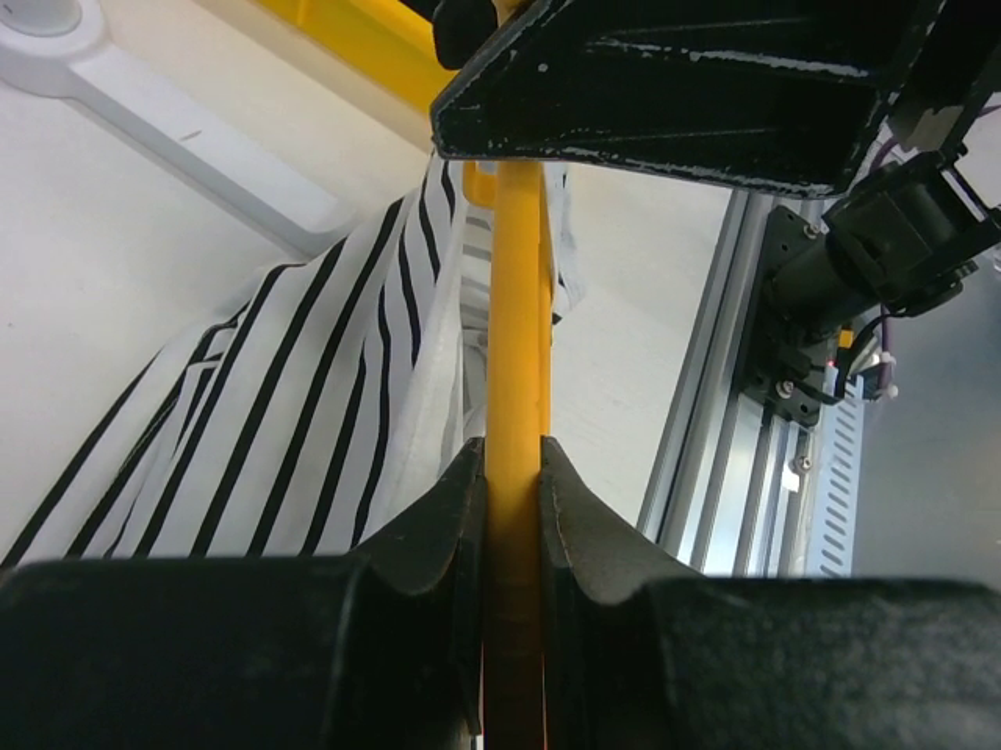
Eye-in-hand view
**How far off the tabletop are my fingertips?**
About 164 millimetres.

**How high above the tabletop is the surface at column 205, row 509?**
About 47 millimetres.

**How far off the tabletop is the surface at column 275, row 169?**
About 18 millimetres.

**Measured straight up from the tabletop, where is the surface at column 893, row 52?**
About 259 millimetres.

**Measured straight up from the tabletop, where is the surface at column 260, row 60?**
About 0 millimetres.

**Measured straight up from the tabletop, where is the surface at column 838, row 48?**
About 255 millimetres.

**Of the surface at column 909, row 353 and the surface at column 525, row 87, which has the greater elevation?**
The surface at column 525, row 87.

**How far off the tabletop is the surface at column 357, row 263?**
About 55 millimetres.

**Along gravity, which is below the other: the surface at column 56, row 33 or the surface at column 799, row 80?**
The surface at column 56, row 33.

